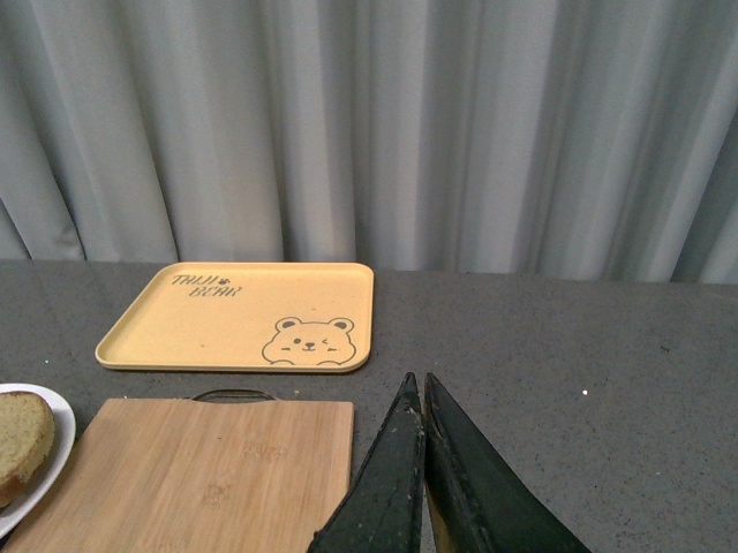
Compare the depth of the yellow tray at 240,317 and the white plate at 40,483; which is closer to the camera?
the white plate
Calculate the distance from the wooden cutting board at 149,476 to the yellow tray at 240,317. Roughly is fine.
243 millimetres
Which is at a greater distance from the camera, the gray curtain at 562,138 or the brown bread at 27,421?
the gray curtain
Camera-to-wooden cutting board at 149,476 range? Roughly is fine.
372 millimetres
